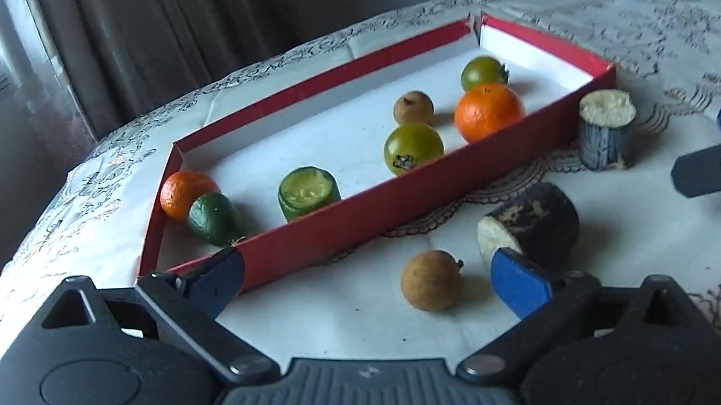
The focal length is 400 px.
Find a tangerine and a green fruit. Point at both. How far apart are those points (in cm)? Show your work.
Tangerine: pixel (487, 108), depth: about 22.3 cm
Green fruit: pixel (413, 145), depth: about 22.1 cm
Difference in the image plane: about 4.9 cm
Depth difference = 22.3 - 22.1 = 0.2 cm
Total distance = sqrt(difference in the image plane^2 + depth difference^2) = sqrt(4.9^2 + 0.2^2) = 4.9 cm
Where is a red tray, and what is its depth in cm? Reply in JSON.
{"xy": [247, 150], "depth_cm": 34.3}
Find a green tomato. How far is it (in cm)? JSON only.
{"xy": [485, 70], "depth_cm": 27.7}
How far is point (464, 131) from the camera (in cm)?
23.4
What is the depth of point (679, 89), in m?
0.223
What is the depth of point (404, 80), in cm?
36.4
